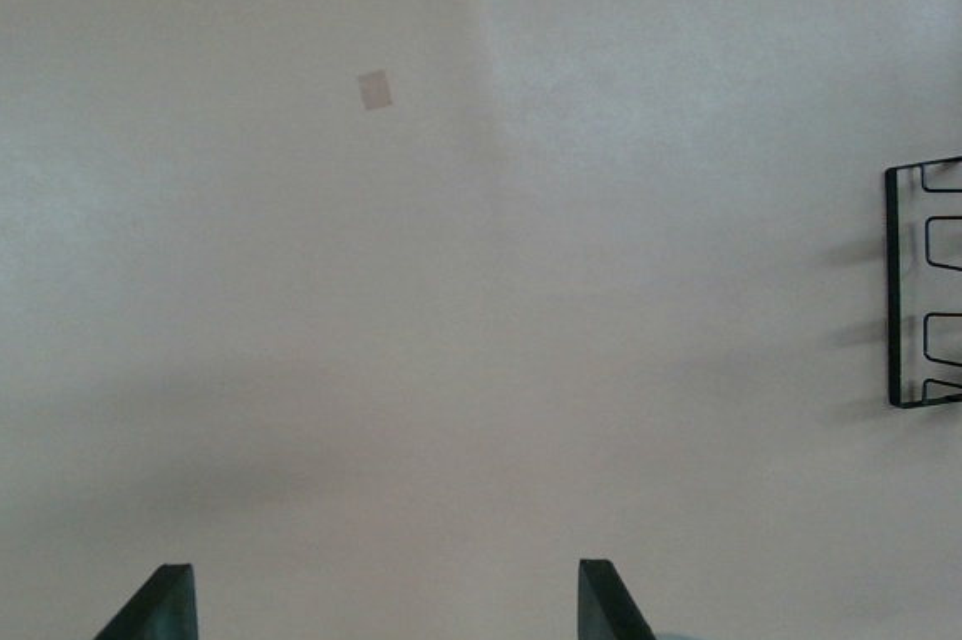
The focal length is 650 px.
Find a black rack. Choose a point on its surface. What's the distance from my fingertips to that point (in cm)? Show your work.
Where the fingertips would meet: at (390, 574), depth ≈ 16.4 cm
Black rack: at (925, 287), depth ≈ 60.2 cm
Forward = object depth − fingertip depth = 60.2 − 16.4 = 43.8 cm
Right of the fingertips ≈ 47.3 cm
Down from the fingertips ≈ -10.1 cm
Straight-line distance = √(forward² + right² + down²) = √(43.8² + 47.3² + (-10.1)²) = 65.3 cm
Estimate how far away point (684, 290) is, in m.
0.592
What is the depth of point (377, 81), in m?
0.549
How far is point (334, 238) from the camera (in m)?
0.569
